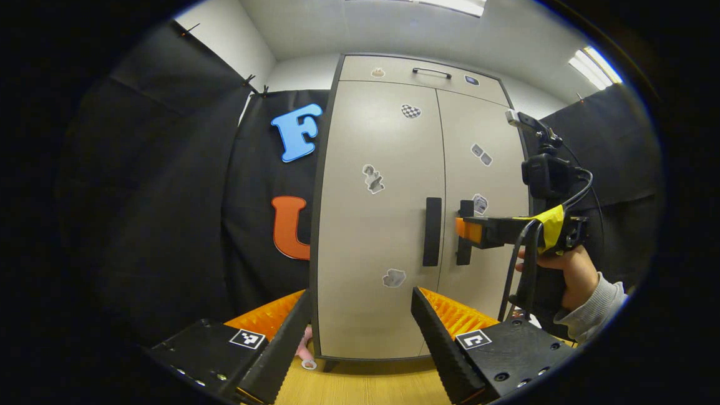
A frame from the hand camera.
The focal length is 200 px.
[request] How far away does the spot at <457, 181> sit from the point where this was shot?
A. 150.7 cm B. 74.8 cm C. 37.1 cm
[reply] C.
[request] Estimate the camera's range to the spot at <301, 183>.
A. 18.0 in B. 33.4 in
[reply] B.
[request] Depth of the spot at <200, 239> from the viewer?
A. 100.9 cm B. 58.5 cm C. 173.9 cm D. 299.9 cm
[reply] B.
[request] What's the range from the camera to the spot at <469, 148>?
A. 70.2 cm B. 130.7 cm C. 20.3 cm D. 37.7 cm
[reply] D.
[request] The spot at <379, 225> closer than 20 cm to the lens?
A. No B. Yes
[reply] A.
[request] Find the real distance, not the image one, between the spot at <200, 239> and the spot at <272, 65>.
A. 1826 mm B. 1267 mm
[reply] A.
